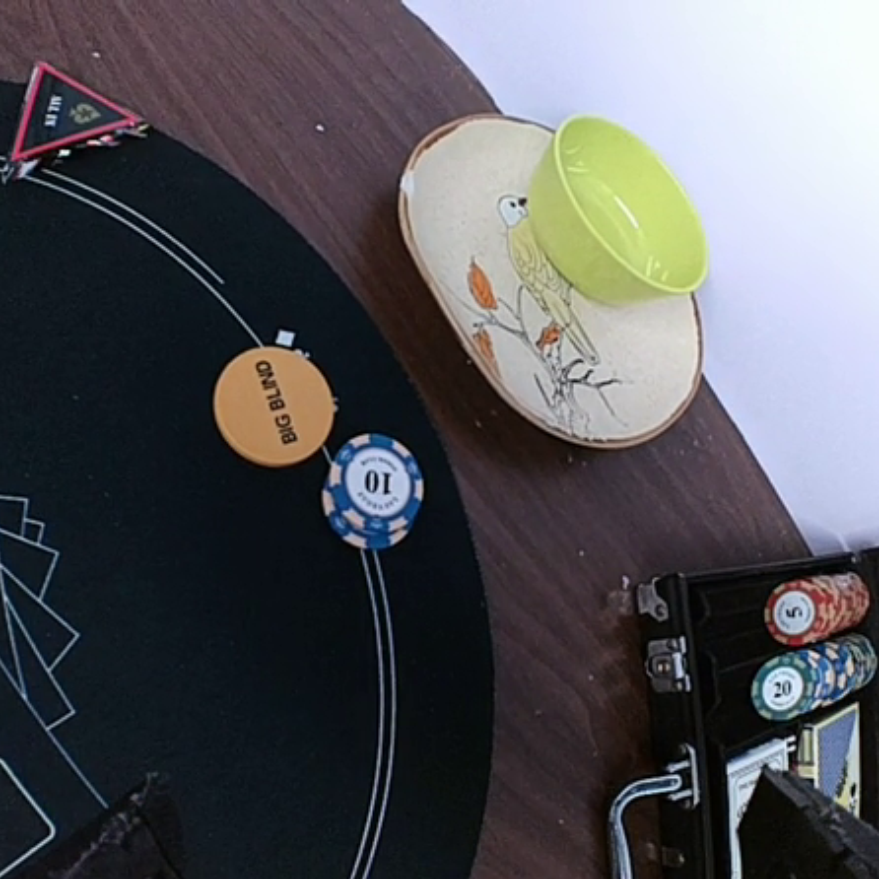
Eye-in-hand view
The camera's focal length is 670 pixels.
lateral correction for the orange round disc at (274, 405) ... Left
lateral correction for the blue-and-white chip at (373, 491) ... Left
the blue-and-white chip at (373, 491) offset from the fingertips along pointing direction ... 0.175 meters
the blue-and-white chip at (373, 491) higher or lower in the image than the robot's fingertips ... Higher
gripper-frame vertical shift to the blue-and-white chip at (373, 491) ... 0.027 meters down
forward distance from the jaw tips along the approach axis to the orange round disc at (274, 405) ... 0.177 meters
